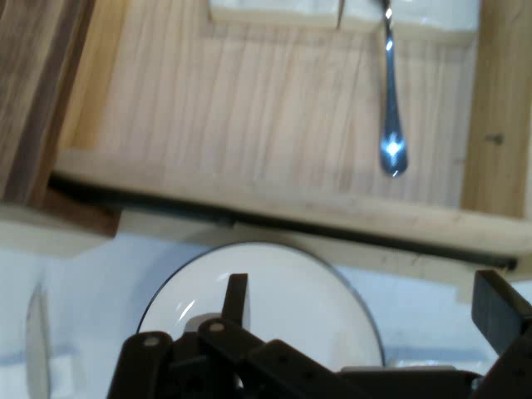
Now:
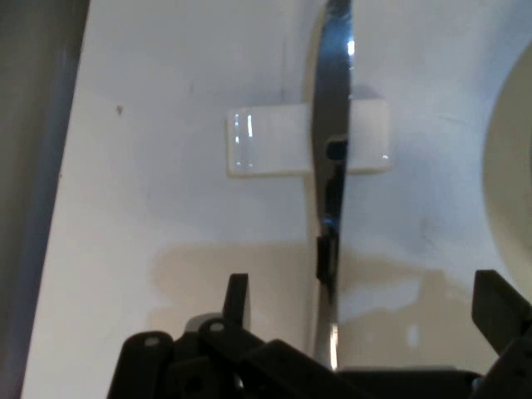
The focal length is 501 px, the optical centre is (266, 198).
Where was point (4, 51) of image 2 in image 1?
out of view
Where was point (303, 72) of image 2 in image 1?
[27, 346]
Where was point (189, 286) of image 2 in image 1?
out of view
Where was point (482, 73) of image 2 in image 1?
[127, 335]
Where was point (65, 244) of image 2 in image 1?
out of view
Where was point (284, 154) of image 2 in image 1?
out of view
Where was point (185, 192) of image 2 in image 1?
out of view
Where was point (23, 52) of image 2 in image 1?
out of view
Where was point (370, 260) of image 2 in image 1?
out of view
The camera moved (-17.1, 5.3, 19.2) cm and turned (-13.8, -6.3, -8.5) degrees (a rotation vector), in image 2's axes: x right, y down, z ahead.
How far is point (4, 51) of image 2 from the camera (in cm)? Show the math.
Same point in image 1: out of view, so can't triangulate
Depth ≈ 31.7 cm
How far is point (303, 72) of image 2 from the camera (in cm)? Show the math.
Same point in image 1: (27, 346)
Lens distortion: small
Without the rotation = (27, 346) rotated by (13.8, 6.3, 8.5) degrees = (89, 188)
Parallax in x = 89 − 303 = -214 px
Pixels from centre = 89 − 266 = -177 px
Depth = (focal length × move right − pixels from centre × move ahead) ÷ parallax = (501 × (-17.1) − (-177) × 19.2) ÷ (-214) = (-8567.1 − (-3398.4)) ÷ (-214) = -5168.7 ÷ (-214) = 24.2 cm
